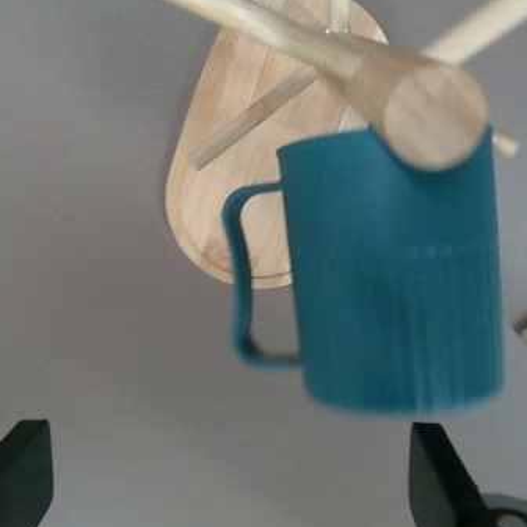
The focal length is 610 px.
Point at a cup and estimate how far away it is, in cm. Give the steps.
Location: (394, 253)
Edges: (355, 132), (370, 411)
Apparent size = sqrt((370 - 355)^2 + (411 - 132)^2) = 279 px
Physical size ≈ 9.2 cm
Depth = focal length * physical size / apparent size = 610 * 9.2 / 279 = 20.1 cm
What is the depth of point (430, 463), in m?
0.130
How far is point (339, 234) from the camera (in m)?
0.200
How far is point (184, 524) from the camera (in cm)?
56.1
